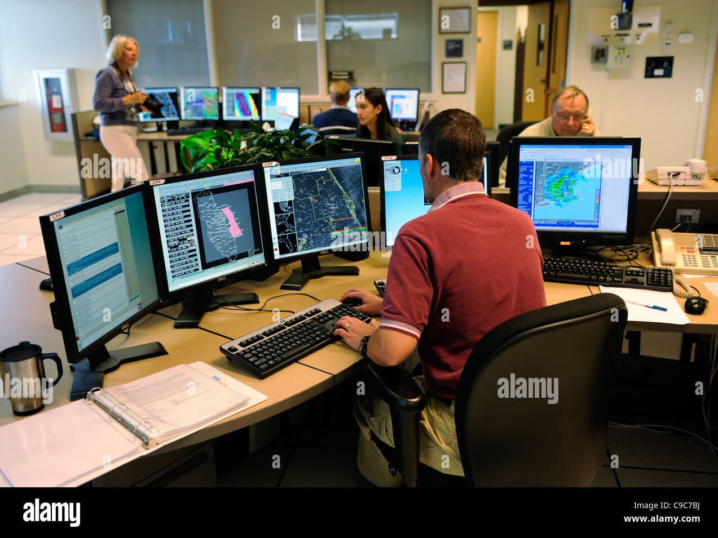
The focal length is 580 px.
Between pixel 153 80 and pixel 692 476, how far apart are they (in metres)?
7.13

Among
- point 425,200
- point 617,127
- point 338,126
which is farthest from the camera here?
point 617,127

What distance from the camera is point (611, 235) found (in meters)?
2.27

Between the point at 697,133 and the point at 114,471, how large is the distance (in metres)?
6.32

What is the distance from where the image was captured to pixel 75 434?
1.28m

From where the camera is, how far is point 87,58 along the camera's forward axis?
695cm

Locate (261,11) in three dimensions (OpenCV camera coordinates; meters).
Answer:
(-1.15, -3.07, 6.90)

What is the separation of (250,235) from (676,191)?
171 cm

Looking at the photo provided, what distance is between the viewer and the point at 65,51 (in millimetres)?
6953

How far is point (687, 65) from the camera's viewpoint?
572 cm

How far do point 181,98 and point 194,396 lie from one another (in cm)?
596

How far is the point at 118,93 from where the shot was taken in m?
5.24

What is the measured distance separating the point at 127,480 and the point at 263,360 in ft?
1.51

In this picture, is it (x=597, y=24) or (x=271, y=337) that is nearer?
(x=271, y=337)

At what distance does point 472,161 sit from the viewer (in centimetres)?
152

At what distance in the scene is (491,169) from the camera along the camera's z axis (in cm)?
240

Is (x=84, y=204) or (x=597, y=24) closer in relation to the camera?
(x=84, y=204)

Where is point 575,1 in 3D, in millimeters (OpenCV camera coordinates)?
(2161, -2675, 5791)

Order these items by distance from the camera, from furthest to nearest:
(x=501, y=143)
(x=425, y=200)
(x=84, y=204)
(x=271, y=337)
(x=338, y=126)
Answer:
(x=338, y=126), (x=501, y=143), (x=425, y=200), (x=271, y=337), (x=84, y=204)

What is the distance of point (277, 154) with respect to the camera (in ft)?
7.94

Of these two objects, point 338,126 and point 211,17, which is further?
point 211,17

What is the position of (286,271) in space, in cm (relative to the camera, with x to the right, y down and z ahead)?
(-29, 1, 233)

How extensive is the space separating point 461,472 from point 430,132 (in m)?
0.91
